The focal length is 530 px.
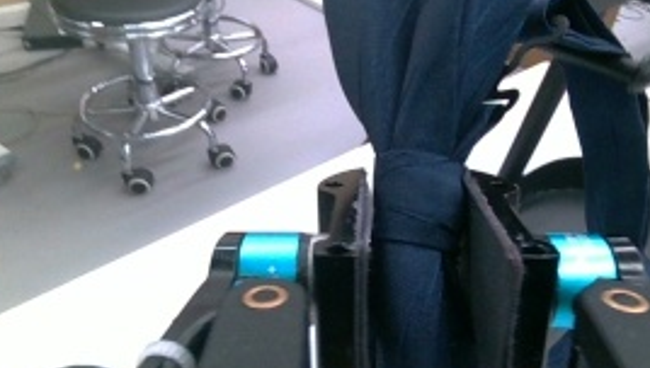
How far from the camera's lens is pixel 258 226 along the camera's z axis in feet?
1.17

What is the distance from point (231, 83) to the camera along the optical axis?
1720 millimetres

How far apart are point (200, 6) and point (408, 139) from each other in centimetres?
118.7

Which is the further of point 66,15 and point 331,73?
point 331,73

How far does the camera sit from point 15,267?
3.645 ft

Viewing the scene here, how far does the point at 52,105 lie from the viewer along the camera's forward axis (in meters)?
1.59

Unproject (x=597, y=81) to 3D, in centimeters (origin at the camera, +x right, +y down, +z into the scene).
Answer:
(7.0, -2.7, 13.1)

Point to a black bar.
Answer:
[626,64]

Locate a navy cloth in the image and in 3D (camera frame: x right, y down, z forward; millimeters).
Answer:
(430, 59), at (20, -23, 97)

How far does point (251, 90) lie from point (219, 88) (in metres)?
0.10

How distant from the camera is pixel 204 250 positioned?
333 mm

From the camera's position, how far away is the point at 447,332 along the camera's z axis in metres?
0.09

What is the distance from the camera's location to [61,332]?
0.935 feet

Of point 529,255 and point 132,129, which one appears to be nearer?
point 529,255

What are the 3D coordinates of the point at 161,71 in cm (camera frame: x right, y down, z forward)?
(-47.2, -32.8, 157.1)

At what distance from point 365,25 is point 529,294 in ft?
0.21

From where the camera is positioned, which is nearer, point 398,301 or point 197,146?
point 398,301

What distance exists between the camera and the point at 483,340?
8.2 cm

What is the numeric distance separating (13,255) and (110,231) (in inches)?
7.44
